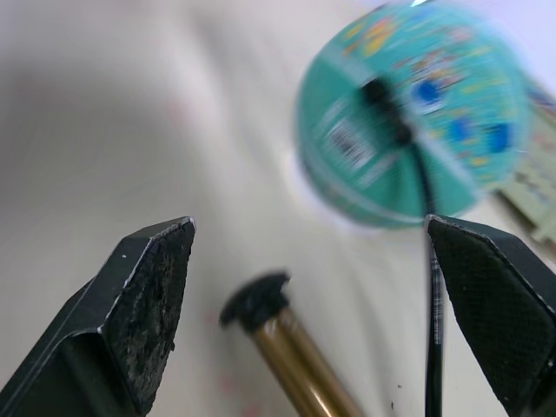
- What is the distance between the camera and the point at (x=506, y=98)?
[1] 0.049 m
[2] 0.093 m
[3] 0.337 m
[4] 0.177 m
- [4]
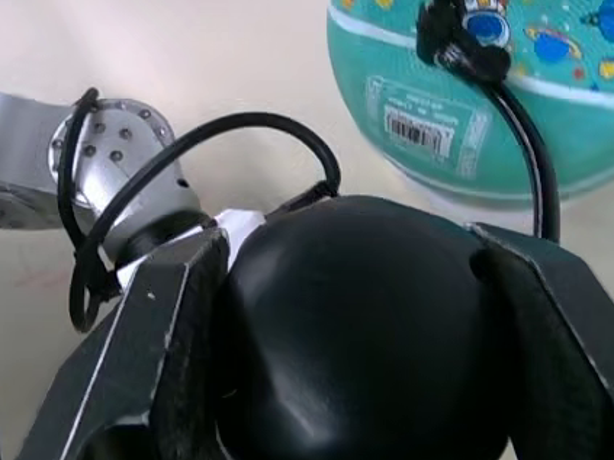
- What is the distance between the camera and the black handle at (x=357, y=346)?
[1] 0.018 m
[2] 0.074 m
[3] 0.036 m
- [2]
